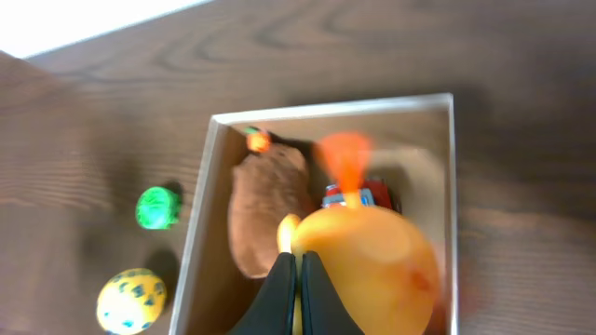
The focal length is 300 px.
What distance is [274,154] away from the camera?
25.7cm

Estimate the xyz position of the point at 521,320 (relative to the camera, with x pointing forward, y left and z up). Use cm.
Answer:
(21.9, -16.5, -11.3)

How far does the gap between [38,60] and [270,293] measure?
2.892 feet

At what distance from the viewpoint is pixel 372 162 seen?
11.54 inches

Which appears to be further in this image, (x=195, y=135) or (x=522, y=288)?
(x=195, y=135)

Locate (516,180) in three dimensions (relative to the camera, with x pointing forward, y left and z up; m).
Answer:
(0.243, -0.179, -0.012)

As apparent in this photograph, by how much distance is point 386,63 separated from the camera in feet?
1.047

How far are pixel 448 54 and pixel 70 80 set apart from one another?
2.204 feet

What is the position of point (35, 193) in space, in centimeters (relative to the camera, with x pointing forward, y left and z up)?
(53.4, 46.3, -4.8)

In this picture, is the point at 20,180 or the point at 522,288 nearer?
the point at 522,288

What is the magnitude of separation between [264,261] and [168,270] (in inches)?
7.92

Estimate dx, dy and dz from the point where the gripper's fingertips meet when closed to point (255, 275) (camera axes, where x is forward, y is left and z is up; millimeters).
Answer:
(139, 31, -50)

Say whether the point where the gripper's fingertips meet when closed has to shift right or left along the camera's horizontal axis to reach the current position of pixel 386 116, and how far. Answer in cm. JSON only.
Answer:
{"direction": "right", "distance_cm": 6.4}

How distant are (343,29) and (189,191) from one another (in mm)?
273

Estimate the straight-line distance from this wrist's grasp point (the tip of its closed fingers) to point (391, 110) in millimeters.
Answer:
145

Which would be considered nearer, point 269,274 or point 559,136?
point 269,274

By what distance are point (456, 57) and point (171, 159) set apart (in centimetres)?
36.1

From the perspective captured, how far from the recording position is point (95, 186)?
46.9 centimetres

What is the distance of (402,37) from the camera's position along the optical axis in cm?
31.9

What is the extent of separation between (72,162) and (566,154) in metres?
0.657

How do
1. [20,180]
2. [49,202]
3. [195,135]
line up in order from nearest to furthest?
[195,135], [49,202], [20,180]

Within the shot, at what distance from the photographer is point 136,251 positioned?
394 mm

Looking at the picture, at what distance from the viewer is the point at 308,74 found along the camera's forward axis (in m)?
0.356

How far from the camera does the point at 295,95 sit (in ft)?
1.169

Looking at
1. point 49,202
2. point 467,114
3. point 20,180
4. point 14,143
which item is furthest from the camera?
point 14,143

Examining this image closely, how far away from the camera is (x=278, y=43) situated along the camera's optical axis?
0.390m

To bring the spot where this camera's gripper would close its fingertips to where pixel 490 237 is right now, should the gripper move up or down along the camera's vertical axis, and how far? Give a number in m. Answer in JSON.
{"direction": "down", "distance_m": 0.022}
